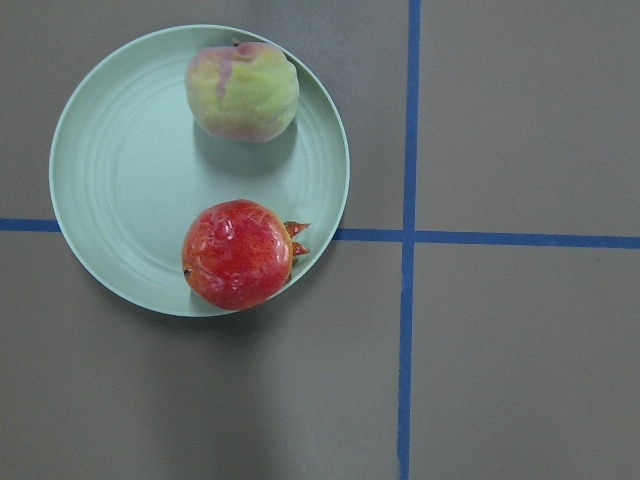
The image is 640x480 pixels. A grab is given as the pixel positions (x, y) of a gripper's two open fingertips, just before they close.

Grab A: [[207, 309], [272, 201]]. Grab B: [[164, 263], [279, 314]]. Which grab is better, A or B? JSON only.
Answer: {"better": "A", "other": "slips"}

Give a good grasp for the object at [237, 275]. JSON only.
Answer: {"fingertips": [[230, 318], [249, 194]]}

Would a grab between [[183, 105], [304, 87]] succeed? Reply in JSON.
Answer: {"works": true}

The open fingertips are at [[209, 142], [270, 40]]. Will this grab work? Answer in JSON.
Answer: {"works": true}

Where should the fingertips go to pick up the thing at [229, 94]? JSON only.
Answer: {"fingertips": [[183, 105], [302, 80]]}

